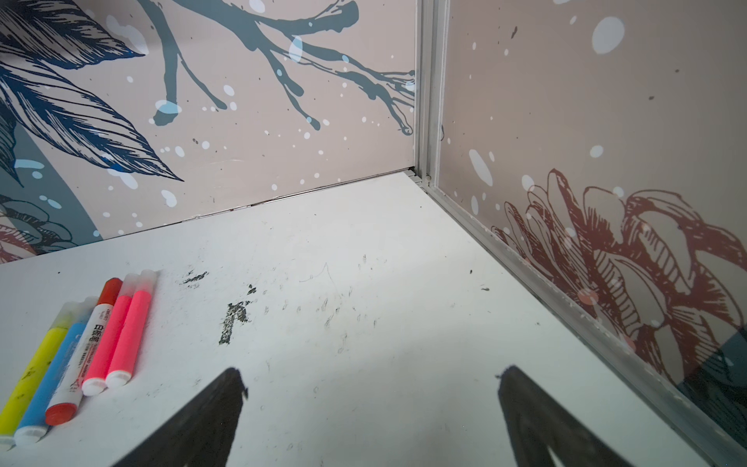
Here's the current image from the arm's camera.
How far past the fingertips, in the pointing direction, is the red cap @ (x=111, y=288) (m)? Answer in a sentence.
The along-axis distance from the fingertips to the red cap @ (x=111, y=288) works out to 0.168m.
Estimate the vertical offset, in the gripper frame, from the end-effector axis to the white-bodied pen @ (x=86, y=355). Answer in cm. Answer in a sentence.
For the arm to point straight at the white-bodied pen @ (x=86, y=355), its up/down shift in the gripper frame is 10.4cm down.
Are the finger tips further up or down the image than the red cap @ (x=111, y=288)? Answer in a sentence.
The finger tips are further down in the image.
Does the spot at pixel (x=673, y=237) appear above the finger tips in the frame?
Yes.
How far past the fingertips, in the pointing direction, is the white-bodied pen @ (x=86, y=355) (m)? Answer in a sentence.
The along-axis distance from the fingertips to the white-bodied pen @ (x=86, y=355) works out to 0.097m.
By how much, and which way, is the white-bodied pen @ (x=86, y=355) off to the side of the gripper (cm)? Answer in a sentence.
The side-to-side move that centers the gripper on the white-bodied pen @ (x=86, y=355) is 24.4cm left.
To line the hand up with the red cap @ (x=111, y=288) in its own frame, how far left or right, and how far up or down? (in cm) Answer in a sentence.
The in-plane displacement from the gripper axis to the red cap @ (x=111, y=288) amounts to 28.0cm left and 9.4cm down.
